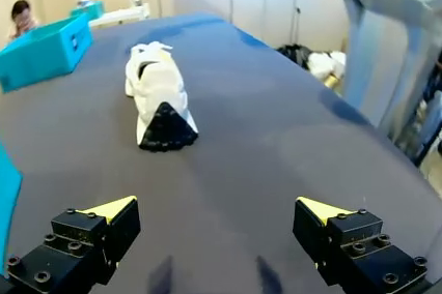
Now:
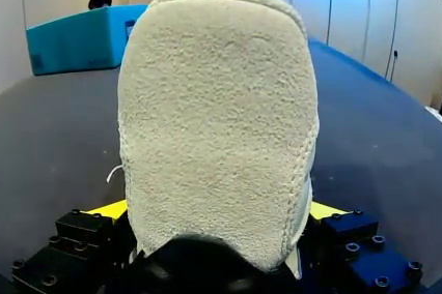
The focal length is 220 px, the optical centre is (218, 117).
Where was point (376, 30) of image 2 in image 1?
out of view
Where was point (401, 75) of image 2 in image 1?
[305, 27]
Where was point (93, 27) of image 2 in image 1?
[50, 46]
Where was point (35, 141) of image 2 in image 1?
[54, 127]
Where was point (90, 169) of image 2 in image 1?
[99, 124]
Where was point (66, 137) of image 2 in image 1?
[74, 118]
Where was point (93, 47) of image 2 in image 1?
[53, 61]
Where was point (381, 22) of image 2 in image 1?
out of view
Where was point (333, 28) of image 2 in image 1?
out of view
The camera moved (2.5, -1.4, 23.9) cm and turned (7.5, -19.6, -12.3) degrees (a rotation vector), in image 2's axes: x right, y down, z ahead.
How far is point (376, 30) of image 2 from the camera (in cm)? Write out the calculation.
In image 1: out of view, so can't triangulate
Depth by eye ≈ 171.2 cm
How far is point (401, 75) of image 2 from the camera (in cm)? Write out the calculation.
In image 1: (305, 27)
Lens distortion: too large to triangulate
Depth by eye ≈ 179.8 cm
